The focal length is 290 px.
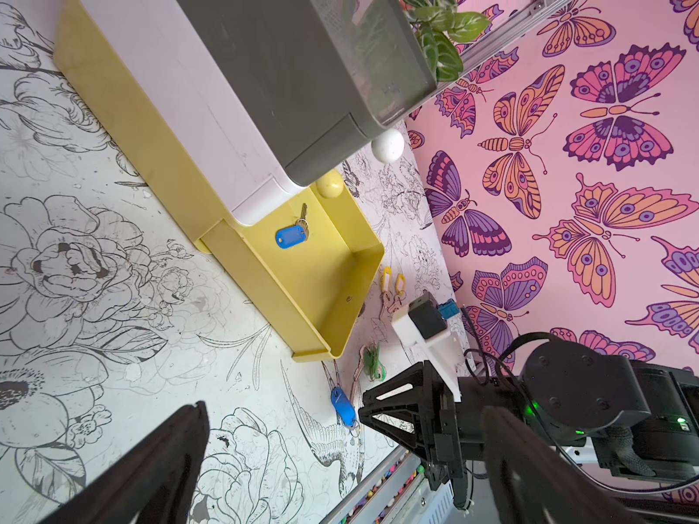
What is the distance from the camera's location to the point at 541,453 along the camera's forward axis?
0.256 ft

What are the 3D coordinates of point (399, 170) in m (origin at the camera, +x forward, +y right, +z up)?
(0.709, 0.120, 0.208)

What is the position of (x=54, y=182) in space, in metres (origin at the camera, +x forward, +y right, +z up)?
(0.216, -0.221, 0.056)

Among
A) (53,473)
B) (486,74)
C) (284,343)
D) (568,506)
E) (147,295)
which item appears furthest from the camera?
(486,74)

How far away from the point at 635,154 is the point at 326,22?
2.396ft

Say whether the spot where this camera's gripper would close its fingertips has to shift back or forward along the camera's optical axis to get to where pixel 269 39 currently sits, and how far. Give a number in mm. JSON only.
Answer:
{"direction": "forward", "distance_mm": 61}

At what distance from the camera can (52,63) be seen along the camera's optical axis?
9.22 inches

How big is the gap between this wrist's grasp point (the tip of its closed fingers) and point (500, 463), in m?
0.050

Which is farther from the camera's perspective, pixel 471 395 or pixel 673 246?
pixel 673 246

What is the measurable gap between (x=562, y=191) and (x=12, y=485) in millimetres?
870

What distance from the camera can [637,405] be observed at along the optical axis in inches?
7.61

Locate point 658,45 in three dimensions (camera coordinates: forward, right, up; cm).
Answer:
(55.8, 58.6, 38.5)

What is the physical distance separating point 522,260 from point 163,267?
2.415 ft

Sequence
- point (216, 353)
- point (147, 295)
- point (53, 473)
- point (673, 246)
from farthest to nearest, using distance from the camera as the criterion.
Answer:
point (673, 246)
point (216, 353)
point (147, 295)
point (53, 473)

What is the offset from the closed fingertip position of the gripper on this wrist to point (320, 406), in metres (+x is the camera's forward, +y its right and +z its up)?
(0.246, -0.033, -0.107)

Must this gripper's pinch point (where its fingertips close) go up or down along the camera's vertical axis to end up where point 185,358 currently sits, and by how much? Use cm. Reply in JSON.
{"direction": "down", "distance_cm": 2.8}

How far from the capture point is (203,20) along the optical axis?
16.6 centimetres

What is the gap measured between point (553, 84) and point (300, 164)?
74.9 cm

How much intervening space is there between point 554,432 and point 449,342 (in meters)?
0.099

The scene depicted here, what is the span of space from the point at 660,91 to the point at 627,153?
4.36 inches

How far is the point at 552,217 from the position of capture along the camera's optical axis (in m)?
0.670

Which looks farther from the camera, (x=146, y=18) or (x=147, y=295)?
(x=147, y=295)

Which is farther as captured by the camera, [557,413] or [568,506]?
[557,413]

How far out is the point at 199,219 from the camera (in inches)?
10.19

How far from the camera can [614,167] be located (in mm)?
603

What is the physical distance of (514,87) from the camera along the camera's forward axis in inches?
27.75

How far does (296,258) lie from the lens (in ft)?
1.217
